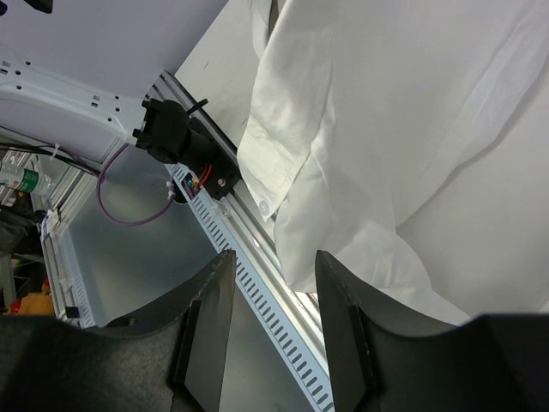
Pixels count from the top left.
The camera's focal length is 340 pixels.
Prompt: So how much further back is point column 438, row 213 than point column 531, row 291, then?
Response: about 63 millimeters

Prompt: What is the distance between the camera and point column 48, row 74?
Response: about 442 millimeters

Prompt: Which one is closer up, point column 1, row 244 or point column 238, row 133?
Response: point column 238, row 133

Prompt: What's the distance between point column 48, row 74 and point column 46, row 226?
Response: about 632 millimeters

